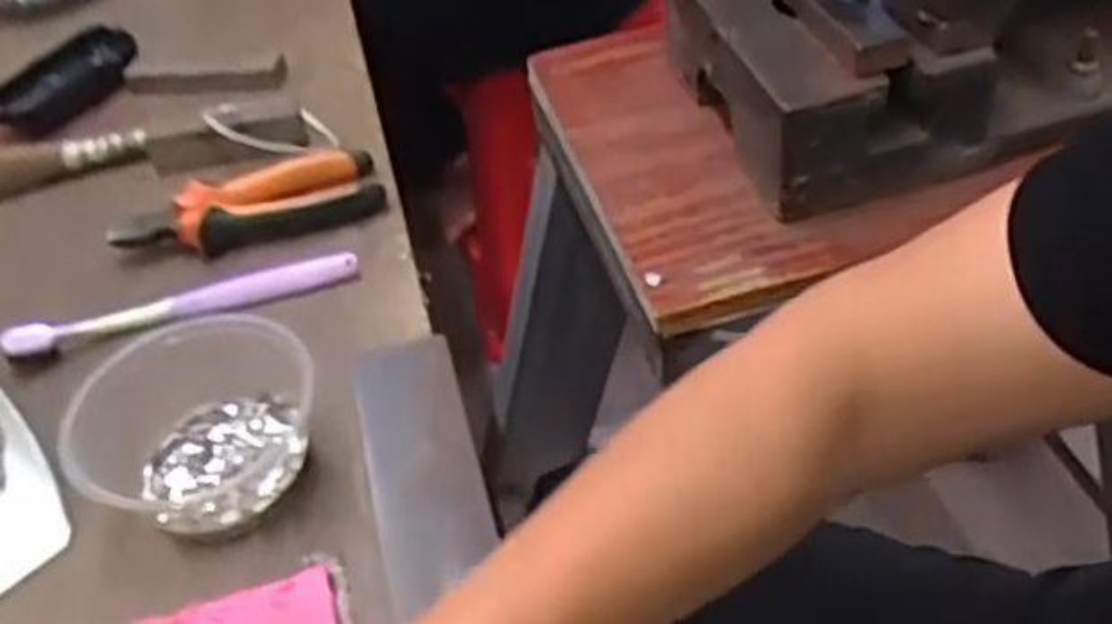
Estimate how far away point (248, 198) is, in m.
0.614
